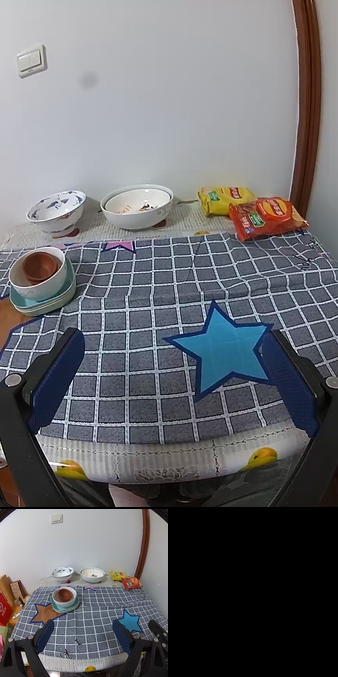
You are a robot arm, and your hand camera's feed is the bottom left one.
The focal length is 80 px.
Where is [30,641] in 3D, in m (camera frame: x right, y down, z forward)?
(-0.057, 0.050, 0.057)

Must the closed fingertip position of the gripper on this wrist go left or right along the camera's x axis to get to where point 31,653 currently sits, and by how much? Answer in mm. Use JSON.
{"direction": "left", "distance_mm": 46}

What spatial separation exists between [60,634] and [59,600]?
0.169 m

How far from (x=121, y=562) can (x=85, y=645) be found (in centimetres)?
75.1

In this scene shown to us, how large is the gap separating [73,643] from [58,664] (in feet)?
0.370

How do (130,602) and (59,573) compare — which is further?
(59,573)

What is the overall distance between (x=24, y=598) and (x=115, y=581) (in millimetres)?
951

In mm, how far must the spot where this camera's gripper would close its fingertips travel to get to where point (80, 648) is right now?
208

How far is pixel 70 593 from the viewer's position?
16.43 inches

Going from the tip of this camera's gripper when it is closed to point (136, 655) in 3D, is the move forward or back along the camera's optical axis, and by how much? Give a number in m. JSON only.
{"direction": "back", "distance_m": 0.086}

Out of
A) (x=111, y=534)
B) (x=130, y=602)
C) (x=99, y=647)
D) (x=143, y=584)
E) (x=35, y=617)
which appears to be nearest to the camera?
(x=99, y=647)

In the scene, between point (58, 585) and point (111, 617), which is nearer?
point (111, 617)

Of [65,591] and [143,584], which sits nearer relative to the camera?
[65,591]

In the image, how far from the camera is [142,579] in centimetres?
68.9

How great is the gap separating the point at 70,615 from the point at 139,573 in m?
0.831

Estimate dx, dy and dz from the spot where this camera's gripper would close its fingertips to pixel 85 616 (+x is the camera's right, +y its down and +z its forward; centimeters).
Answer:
(1.0, 7.0, 24.2)

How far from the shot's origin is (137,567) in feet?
2.322

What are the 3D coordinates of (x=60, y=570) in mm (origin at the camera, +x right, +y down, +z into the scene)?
(-199, -196, 649)

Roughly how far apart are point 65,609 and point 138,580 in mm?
626

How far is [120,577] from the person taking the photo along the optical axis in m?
0.627

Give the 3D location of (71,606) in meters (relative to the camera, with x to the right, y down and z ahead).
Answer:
(-0.063, 0.065, 0.389)

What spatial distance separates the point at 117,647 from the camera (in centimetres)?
24.9

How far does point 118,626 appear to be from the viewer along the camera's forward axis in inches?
3.68

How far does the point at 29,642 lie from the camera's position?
0.056m

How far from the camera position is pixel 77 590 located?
0.515 m

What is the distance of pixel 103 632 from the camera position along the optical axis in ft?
1.005

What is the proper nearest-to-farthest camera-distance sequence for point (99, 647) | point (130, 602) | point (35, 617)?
point (99, 647)
point (35, 617)
point (130, 602)
